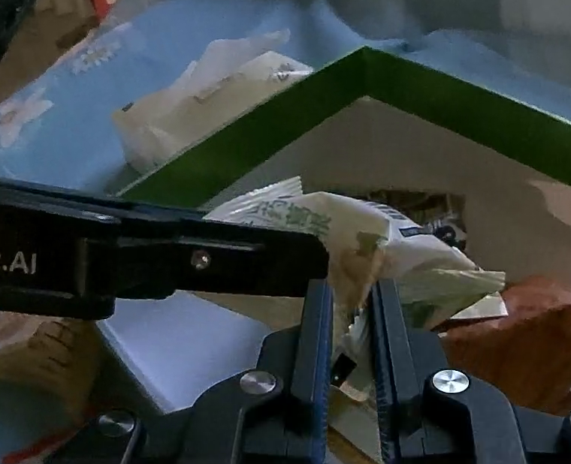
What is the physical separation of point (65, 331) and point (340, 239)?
0.453ft

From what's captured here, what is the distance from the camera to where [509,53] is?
342mm

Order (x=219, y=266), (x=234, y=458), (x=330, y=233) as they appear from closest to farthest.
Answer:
(x=234, y=458), (x=219, y=266), (x=330, y=233)

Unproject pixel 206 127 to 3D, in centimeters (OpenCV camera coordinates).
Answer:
(-4.5, -5.7, 25.2)

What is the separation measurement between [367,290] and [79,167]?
0.263m

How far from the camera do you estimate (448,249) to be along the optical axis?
132 mm

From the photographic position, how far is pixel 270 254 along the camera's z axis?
124mm

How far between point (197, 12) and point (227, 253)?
0.456 meters

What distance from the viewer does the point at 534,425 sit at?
0.228ft

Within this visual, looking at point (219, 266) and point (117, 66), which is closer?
point (219, 266)

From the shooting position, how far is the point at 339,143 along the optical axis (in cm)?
26.7

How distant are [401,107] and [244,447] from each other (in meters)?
0.225

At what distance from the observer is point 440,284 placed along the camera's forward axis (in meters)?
0.132

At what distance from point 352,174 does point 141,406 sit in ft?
0.561

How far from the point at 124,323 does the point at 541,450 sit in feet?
0.663

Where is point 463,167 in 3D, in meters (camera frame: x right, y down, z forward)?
(0.096, -0.034, 0.238)

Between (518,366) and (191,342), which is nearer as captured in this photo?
(518,366)

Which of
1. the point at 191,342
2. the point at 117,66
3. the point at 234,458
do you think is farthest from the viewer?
the point at 117,66

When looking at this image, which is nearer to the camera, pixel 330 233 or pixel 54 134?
pixel 330 233

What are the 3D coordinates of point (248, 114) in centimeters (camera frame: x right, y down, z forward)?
(-1.8, -5.5, 21.5)

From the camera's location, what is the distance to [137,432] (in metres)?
0.071

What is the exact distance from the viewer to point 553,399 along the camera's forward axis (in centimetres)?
12.9

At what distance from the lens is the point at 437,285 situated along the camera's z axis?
0.433 ft
